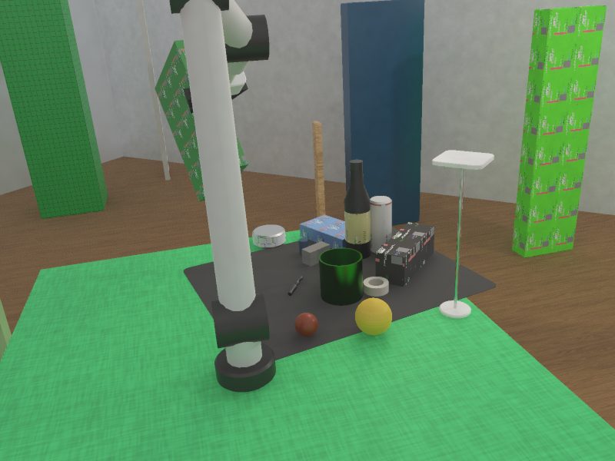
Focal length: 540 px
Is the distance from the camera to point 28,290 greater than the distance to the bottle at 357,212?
Yes.

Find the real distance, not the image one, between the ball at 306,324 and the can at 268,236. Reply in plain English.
The direct distance between the ball at 306,324 and the can at 268,236 works out to 0.43 m.

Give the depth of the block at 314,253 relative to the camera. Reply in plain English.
The camera sees the block at 314,253 at a depth of 1.26 m.

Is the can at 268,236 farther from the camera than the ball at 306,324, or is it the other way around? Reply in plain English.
Of the two, the can at 268,236 and the ball at 306,324, the farther is the can.

